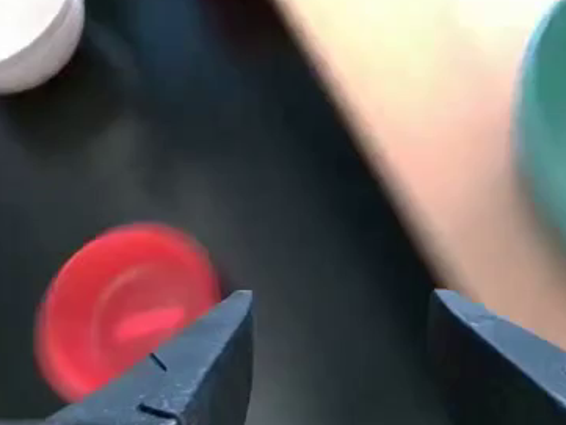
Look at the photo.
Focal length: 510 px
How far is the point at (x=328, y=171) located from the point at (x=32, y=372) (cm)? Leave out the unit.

27.3

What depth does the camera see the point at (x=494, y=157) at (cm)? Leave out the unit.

23.9

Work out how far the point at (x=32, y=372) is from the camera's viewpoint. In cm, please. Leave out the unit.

38.7

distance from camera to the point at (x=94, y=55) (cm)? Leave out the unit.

49.5

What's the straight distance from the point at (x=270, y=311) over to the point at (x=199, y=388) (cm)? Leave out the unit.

31.4

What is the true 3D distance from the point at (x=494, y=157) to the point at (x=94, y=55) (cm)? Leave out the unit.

39.6

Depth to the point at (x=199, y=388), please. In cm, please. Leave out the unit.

6.7

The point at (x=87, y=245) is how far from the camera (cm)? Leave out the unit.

42.0

